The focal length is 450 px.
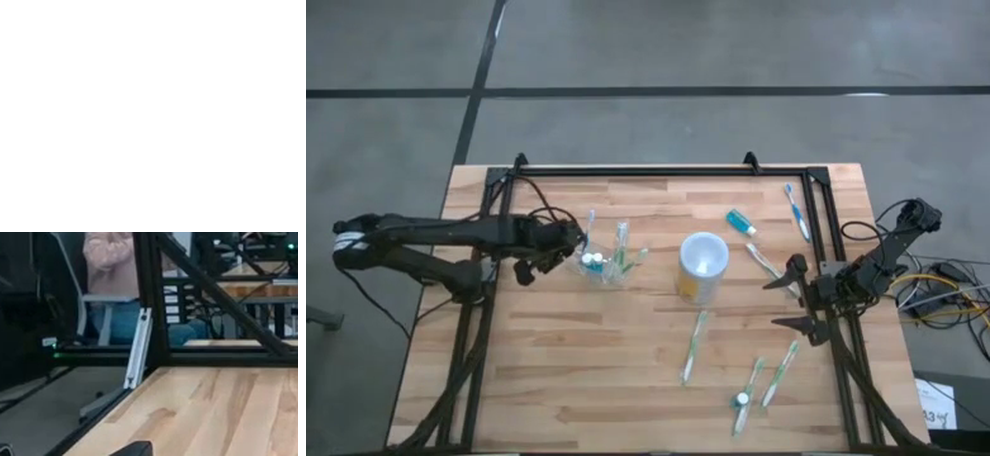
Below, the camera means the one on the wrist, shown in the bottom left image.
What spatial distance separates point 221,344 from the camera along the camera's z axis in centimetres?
91.6

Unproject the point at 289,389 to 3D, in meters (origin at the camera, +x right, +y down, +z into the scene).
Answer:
(0.211, 0.067, 0.652)

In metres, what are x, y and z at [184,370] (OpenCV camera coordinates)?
(0.065, 0.046, 0.804)

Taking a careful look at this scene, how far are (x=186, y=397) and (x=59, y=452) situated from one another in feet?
0.672

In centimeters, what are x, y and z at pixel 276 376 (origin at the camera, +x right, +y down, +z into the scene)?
(20.7, 5.2, 70.6)

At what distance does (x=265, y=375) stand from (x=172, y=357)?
7.51 inches

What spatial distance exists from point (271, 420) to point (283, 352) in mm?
248

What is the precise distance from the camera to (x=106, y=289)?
2.456 meters

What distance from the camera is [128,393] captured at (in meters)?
0.724

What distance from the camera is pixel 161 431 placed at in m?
0.567

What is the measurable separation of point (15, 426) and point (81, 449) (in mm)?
2572

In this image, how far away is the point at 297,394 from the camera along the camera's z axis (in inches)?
24.54

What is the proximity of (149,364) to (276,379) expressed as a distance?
238 mm

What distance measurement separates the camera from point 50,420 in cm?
302.8

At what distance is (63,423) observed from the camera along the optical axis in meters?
2.951

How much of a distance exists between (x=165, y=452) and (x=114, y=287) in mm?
1981

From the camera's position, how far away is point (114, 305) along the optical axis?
2411 mm

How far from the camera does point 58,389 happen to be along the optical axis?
3649mm
